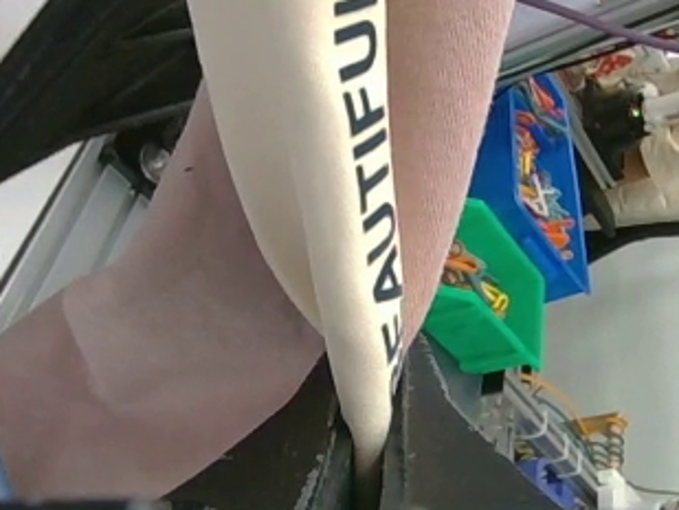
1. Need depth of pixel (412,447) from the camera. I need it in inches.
3.6 inches.
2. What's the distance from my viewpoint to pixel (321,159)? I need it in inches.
3.6 inches.
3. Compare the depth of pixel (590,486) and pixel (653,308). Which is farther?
Pixel (653,308).
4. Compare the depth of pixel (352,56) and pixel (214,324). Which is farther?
Pixel (214,324).
